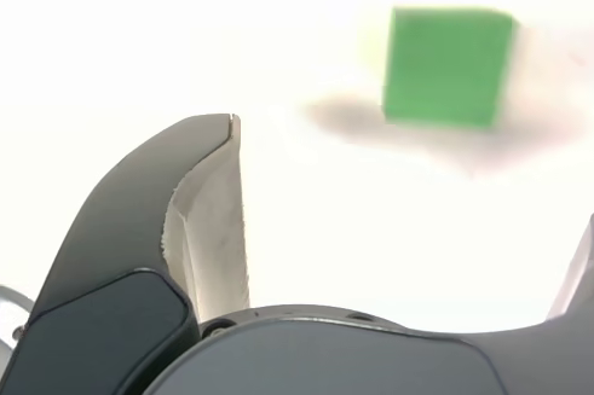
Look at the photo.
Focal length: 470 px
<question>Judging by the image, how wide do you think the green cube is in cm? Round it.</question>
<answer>5 cm</answer>
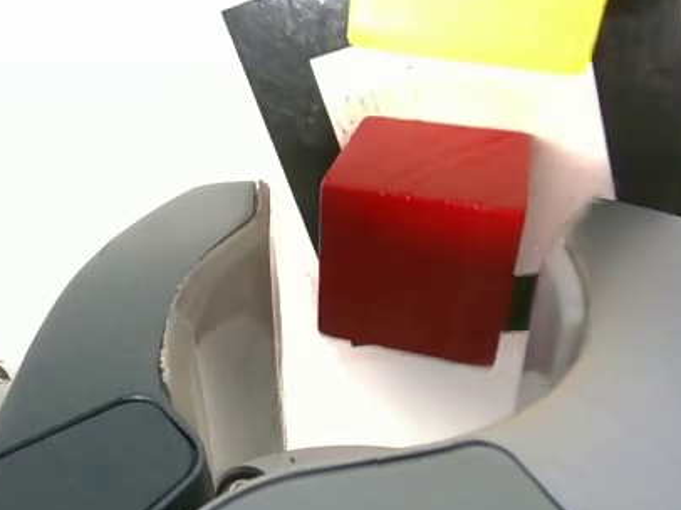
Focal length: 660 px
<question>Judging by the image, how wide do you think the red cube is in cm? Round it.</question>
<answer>4 cm</answer>
